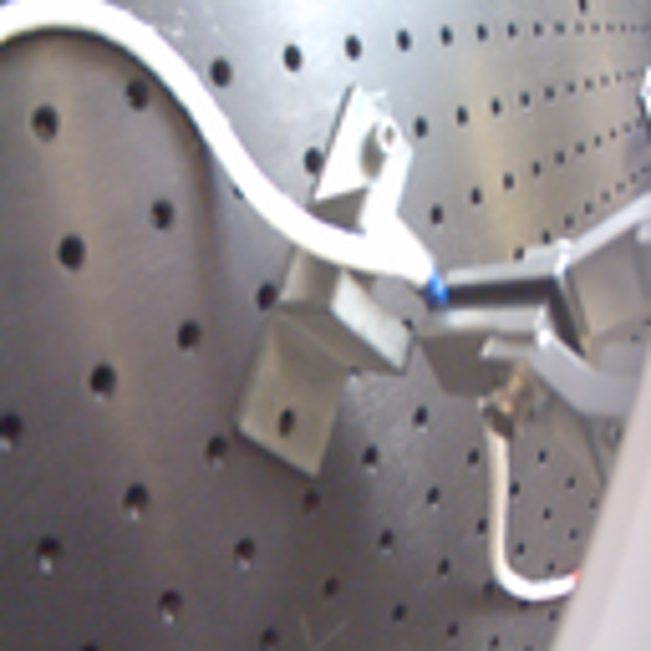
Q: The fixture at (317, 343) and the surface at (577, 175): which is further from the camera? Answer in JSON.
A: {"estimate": "surface at (577, 175)"}
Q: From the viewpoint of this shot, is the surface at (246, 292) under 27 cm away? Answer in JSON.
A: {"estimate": true}
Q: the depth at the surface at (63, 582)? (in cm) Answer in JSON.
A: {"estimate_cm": 11.3}
